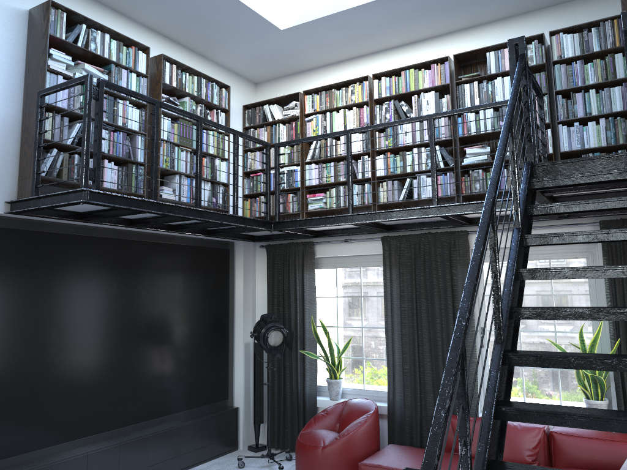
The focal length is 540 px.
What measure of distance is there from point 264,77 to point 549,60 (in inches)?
133

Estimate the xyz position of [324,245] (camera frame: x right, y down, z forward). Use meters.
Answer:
(0.13, 0.37, 6.34)

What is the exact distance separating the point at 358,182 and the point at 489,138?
1.45m

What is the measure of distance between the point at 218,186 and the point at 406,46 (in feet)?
8.57

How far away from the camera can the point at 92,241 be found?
4958mm

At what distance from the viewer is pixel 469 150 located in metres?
5.29

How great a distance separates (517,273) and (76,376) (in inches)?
152

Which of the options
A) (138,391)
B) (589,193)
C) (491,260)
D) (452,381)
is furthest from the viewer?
(138,391)

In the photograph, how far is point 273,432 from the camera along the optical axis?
20.6ft

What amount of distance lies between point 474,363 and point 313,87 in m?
3.68

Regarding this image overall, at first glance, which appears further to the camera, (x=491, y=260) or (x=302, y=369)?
(x=302, y=369)

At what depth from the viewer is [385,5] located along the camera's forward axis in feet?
17.2

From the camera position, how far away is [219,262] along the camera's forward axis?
641 cm

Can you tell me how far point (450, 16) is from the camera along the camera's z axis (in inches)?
215

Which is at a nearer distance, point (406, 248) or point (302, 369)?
point (406, 248)

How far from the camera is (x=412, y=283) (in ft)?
18.3

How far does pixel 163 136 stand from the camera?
5298 millimetres

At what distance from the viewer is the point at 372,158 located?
230 inches

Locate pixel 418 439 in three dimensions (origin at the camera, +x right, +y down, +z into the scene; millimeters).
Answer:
(1037, 2237, 5358)

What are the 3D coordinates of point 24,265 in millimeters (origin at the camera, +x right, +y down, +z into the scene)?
(-2340, 427, 4398)

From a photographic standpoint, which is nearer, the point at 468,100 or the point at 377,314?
the point at 468,100

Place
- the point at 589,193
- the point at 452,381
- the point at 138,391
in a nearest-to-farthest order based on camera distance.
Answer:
the point at 452,381 → the point at 589,193 → the point at 138,391

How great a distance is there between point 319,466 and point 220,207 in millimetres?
2791
